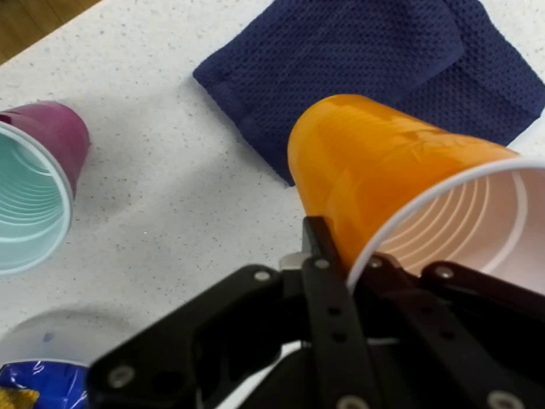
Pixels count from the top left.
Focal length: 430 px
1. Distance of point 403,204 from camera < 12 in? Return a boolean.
True
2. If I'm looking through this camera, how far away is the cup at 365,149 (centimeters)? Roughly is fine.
I'd estimate 15 cm.
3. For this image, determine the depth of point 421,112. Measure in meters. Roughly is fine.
I'd say 0.37 m.
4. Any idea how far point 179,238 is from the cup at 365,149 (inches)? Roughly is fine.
Roughly 11 in.
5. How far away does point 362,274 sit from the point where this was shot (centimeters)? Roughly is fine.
13 cm, roughly.
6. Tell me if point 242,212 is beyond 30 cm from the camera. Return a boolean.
True
